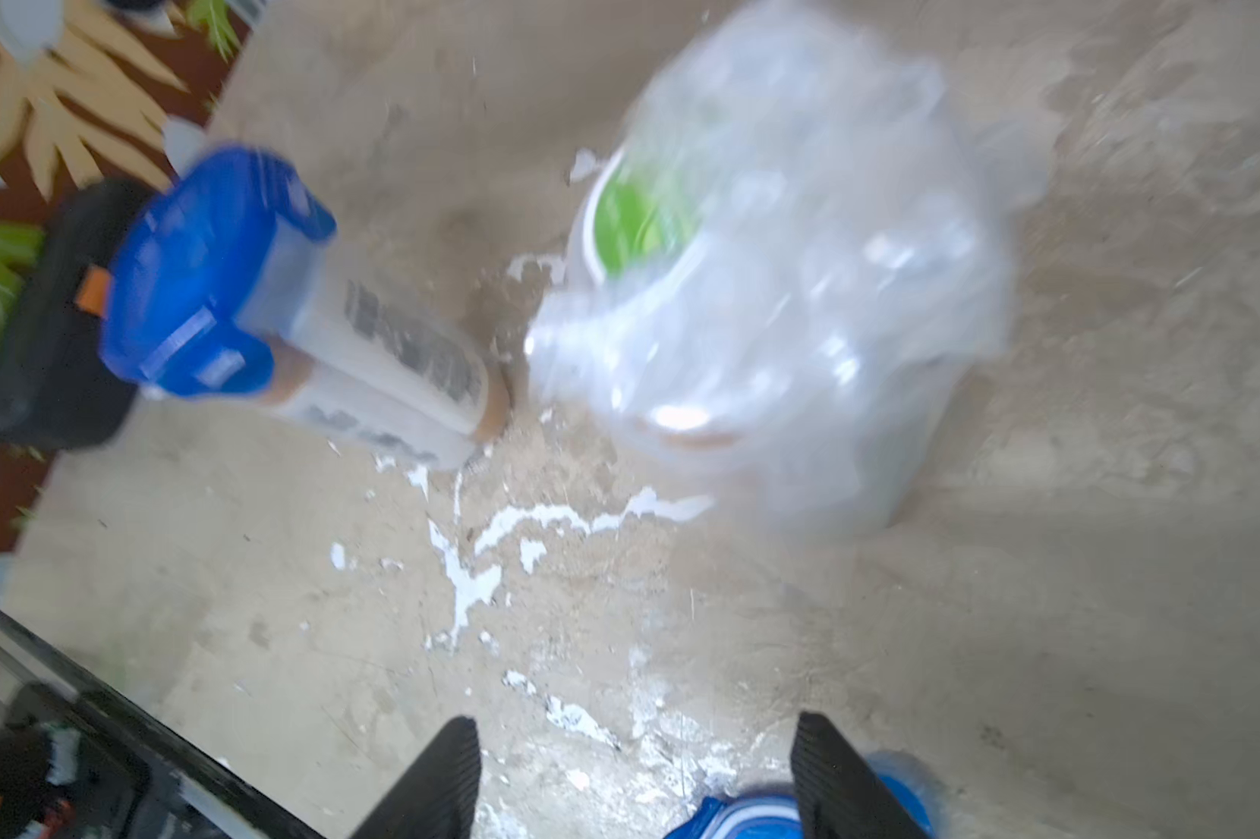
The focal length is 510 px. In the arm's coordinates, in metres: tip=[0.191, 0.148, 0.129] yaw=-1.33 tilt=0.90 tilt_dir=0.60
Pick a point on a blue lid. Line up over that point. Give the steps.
Blue lid: at (191, 254)
Where the gripper would land: (761, 700)
Gap right in the image ≈ -0.151 m
Gap up in the image ≈ 0.133 m
Image right, in the arm's axes = (cos(yaw), sin(yaw)) = (cos(-1.33), sin(-1.33)) = (0.238, -0.971)
Image up, in the arm's axes = (-sin(yaw), cos(yaw)) = (0.971, 0.238)
Move = gap right * image right + gap up * image up = -0.151 * (0.238, -0.971) + 0.133 * (0.971, 0.238) = (0.093, 0.178) m
Goal = tip + move = (0.191, 0.148) + (0.093, 0.178) = (0.284, 0.326) m
Length of the move = sqrt(0.093^2 + 0.178^2) = 0.201 m
Lined up to begin with (within 0.02 m)? 0.201 >= 0.02, so no
